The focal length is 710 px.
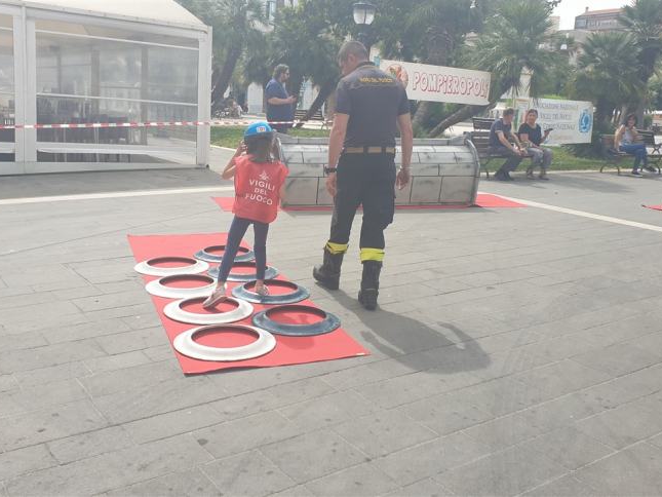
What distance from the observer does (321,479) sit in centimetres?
298

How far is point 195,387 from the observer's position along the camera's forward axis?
3.82 m

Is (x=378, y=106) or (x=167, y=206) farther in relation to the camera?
(x=167, y=206)

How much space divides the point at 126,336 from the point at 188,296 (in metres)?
0.89

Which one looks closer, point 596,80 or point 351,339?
point 351,339

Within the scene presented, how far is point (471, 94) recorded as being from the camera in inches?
758

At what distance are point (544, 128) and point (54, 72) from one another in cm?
1333

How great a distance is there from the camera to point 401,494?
2913 millimetres

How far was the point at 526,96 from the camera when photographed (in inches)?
798

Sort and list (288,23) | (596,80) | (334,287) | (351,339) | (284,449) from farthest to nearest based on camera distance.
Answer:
1. (288,23)
2. (596,80)
3. (334,287)
4. (351,339)
5. (284,449)

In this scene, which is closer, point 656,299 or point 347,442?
point 347,442

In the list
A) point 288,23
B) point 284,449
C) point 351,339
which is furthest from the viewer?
point 288,23

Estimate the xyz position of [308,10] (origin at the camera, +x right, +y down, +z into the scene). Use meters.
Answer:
(-0.95, -9.99, 29.95)

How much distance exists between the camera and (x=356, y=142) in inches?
212

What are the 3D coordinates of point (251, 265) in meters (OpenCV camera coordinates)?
(-0.71, 0.15, 6.42)

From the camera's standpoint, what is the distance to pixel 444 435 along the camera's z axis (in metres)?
3.43

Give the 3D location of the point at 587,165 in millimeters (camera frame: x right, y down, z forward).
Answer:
(6529, -2104, 18322)

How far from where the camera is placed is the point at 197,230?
26.5 feet

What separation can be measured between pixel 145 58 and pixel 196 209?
17.3ft

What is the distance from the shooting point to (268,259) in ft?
22.3

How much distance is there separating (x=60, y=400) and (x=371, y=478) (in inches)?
64.9

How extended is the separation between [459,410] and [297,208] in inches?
241

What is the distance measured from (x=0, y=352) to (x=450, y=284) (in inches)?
143
